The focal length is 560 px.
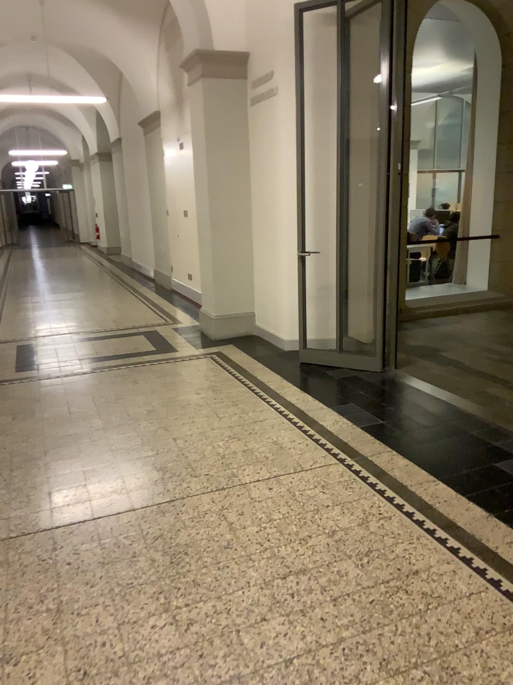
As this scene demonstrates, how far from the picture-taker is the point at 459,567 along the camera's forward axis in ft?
7.77

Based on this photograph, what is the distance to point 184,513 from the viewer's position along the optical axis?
2859 mm

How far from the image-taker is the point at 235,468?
132 inches

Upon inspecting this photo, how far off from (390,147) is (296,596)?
365 centimetres

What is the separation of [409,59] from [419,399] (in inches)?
107

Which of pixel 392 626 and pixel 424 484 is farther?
pixel 424 484

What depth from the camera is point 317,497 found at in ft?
9.77

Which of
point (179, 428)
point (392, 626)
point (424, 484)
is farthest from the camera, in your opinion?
point (179, 428)

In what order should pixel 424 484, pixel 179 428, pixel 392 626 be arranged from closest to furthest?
pixel 392 626 → pixel 424 484 → pixel 179 428

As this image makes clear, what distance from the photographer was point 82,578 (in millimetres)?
2387

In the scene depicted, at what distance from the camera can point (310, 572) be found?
238 cm

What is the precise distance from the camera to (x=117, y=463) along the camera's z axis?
11.3 feet

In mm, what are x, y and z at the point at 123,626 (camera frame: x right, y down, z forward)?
(-495, 1086, 2109)

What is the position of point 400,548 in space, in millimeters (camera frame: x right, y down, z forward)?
(647, 949, 2512)

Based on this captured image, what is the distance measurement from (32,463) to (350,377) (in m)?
2.66

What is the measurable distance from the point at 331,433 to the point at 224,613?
1.78 m

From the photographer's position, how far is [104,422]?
4062mm

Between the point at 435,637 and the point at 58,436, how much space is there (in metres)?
2.73

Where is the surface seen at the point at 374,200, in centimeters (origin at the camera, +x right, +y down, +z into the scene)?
(102, -115, 486)

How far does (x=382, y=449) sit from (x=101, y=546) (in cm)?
176

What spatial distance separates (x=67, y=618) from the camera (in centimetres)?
216
